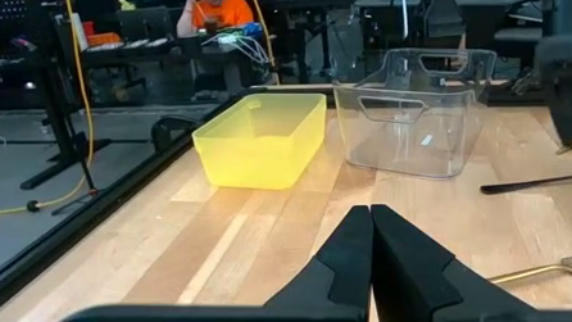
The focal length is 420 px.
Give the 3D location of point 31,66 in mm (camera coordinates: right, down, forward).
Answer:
(-1305, -491, 2254)

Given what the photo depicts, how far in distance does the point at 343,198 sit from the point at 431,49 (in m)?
0.324

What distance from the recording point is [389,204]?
0.440 meters

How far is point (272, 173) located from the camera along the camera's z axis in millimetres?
486

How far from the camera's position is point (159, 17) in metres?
2.326

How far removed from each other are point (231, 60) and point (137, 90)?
1.783m

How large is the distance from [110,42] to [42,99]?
669 mm

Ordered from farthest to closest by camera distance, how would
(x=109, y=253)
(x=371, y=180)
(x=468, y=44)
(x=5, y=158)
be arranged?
1. (x=5, y=158)
2. (x=468, y=44)
3. (x=371, y=180)
4. (x=109, y=253)

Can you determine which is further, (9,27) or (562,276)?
(9,27)

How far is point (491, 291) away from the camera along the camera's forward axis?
0.060 m

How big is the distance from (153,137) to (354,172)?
0.357m

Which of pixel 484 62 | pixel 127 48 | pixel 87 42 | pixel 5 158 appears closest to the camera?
pixel 484 62

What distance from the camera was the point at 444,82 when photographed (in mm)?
632

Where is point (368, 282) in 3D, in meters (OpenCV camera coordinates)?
(0.013, 0.019, 0.065)

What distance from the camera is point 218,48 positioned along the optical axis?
7.217ft

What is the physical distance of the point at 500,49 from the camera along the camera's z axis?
949 millimetres

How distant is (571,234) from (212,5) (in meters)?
2.544

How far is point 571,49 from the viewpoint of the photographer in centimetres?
33.6

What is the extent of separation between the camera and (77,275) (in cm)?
40.2

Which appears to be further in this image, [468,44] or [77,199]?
[77,199]

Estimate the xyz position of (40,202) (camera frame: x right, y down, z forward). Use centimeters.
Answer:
(-141.0, 23.5, 254.4)

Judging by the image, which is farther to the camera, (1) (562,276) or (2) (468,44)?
(2) (468,44)

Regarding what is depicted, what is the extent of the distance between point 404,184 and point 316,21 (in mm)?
2854
